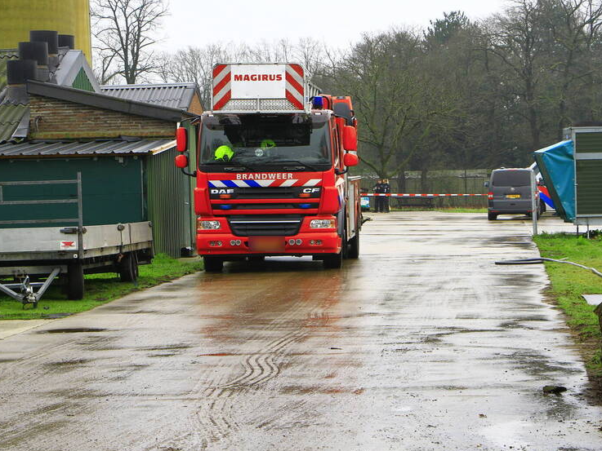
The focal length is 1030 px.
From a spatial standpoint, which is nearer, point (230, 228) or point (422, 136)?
point (230, 228)

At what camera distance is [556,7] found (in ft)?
190

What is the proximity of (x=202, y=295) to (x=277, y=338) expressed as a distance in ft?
15.2

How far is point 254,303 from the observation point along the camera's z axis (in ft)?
44.2

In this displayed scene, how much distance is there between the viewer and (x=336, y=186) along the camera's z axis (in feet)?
58.4

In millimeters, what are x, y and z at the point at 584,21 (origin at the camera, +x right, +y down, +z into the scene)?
(15824, -11401, 57046)

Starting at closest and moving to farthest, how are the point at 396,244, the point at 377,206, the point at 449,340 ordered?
the point at 449,340 → the point at 396,244 → the point at 377,206

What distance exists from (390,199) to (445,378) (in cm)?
5043

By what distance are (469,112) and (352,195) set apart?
4411cm

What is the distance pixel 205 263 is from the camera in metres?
18.6

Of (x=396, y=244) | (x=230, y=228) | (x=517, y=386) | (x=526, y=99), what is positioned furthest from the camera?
(x=526, y=99)

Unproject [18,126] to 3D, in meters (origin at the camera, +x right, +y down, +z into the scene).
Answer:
(-6.42, -2.26, 23.61)

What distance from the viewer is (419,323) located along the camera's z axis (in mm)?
11015

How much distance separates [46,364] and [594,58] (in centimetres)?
5430

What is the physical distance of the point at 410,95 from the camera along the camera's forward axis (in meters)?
56.2

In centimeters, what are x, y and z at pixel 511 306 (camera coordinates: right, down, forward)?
(254, 97, 1239)

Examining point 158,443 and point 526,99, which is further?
point 526,99

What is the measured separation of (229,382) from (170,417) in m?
1.19

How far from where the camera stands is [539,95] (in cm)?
6055

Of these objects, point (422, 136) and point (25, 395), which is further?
point (422, 136)

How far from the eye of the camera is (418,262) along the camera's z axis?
64.3ft

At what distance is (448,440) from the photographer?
600cm

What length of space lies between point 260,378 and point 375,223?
30948 mm
